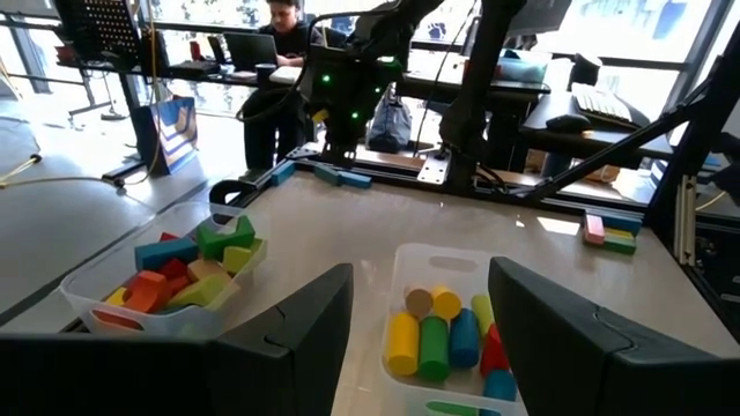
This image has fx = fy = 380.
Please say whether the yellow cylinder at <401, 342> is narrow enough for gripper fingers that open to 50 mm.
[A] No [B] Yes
[B]
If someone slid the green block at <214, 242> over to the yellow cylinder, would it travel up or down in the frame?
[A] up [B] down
[B]
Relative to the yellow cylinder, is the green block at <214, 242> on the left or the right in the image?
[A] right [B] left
[B]
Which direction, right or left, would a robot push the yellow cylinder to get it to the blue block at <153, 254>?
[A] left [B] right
[A]
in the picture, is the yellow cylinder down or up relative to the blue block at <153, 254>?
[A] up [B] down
[B]
